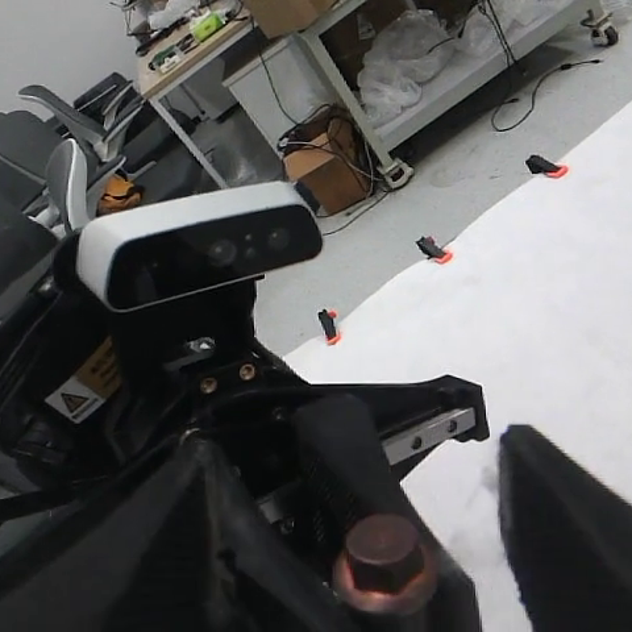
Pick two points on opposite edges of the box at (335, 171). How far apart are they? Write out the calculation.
Physical size ≈ 28.0 cm
Endpoints: (312, 140), (357, 201)
Apparent size = sqrt((357 - 312)^2 + (201 - 140)^2) = 76 px
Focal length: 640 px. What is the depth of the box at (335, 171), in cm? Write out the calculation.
Depth = focal length * physical size / apparent size = 640 * 28.0 / 76 = 235.8 cm
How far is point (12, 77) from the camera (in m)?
3.322
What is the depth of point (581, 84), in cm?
212.0
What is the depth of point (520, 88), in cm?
232.2
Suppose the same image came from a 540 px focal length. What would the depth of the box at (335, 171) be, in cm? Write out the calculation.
Depth = focal length * physical size / apparent size = 540 * 28.0 / 76 = 198.9 cm
